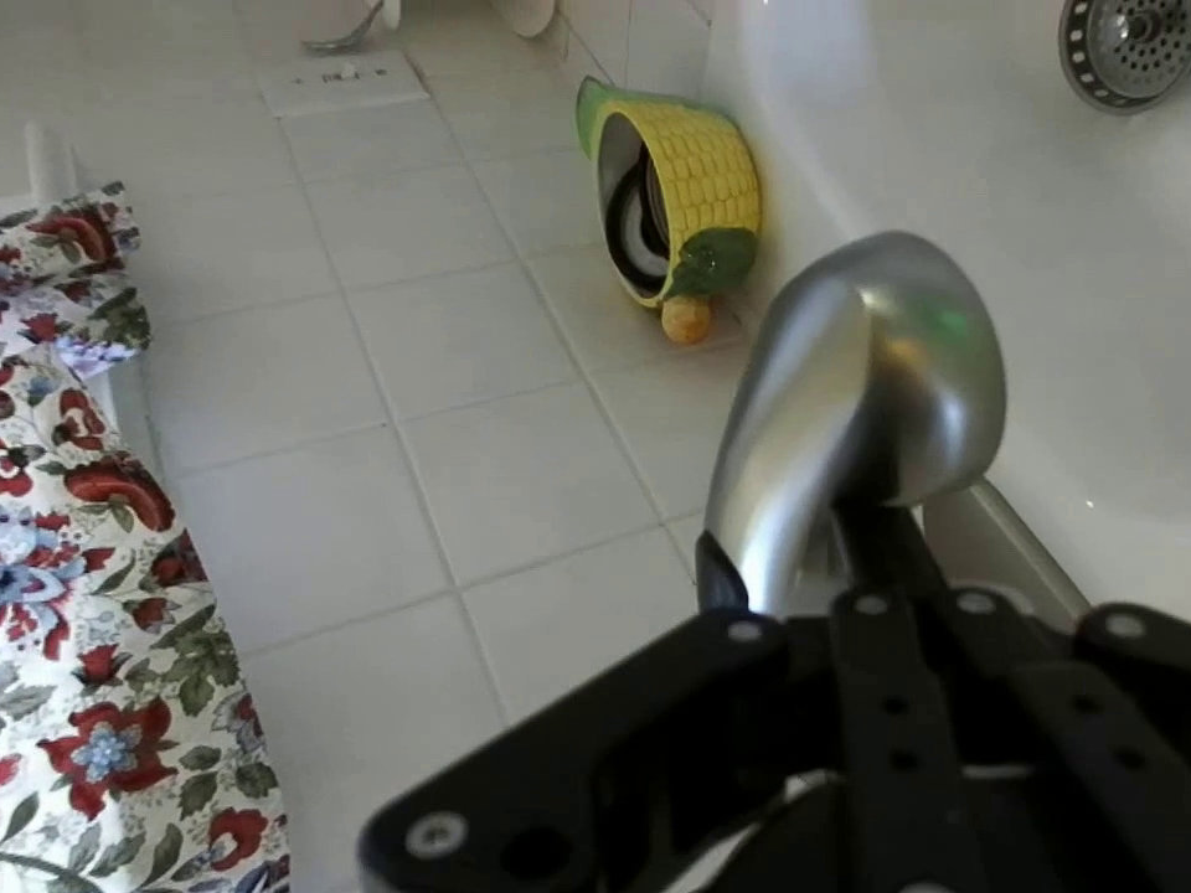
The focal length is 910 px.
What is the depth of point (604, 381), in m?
0.54
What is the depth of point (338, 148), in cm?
64.3
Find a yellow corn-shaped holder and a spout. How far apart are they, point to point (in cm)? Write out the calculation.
Yellow corn-shaped holder: pixel (709, 186), depth ~ 50.6 cm
Spout: pixel (919, 335), depth ~ 14.4 cm
Difference in the image plane ~ 13.4 cm
Depth difference = 50.6 - 14.4 = 36.2 cm
Straight-line distance = sqrt(difference in the image plane**2 + depth difference**2) = sqrt(13.4**2 + 36.2**2) = 38.6 cm
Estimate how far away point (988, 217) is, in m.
0.50
